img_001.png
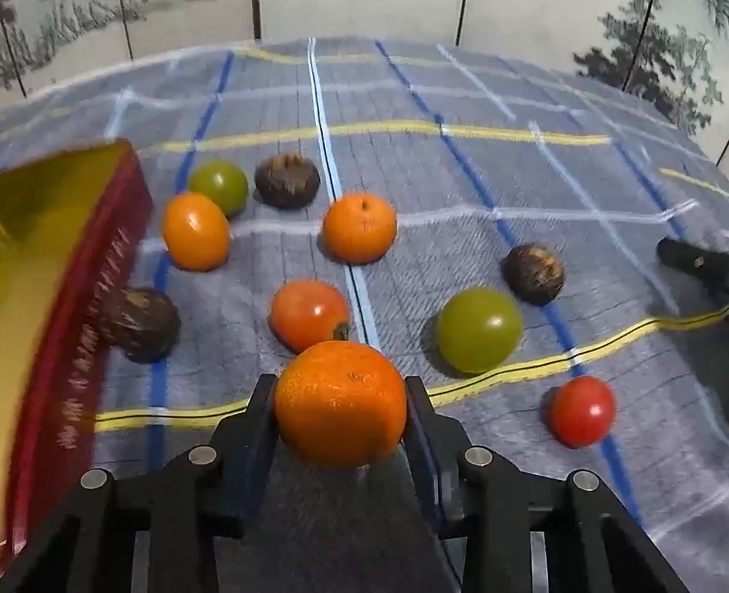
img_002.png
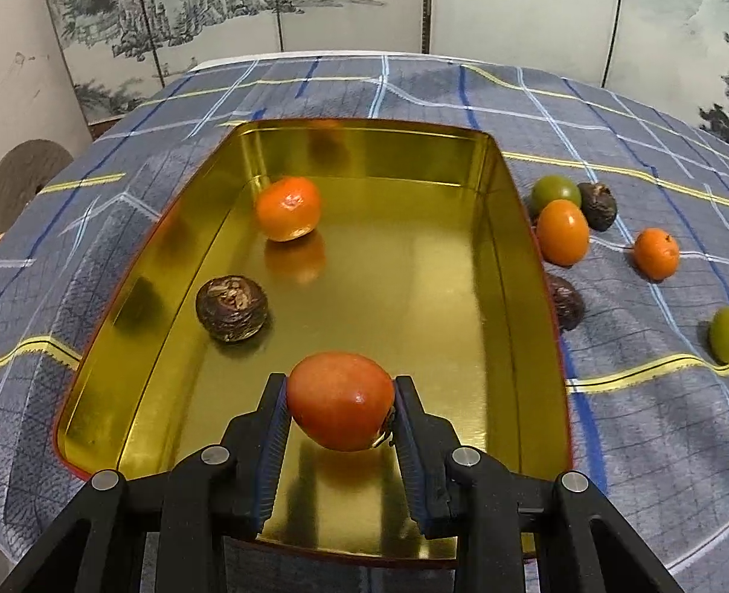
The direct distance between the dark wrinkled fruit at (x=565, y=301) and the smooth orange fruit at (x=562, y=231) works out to 52 mm.
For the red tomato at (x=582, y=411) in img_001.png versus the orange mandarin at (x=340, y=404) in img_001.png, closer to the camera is the orange mandarin.
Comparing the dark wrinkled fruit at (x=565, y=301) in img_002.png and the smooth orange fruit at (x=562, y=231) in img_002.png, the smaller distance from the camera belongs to the dark wrinkled fruit.
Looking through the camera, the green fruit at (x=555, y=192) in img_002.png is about 212 mm away.
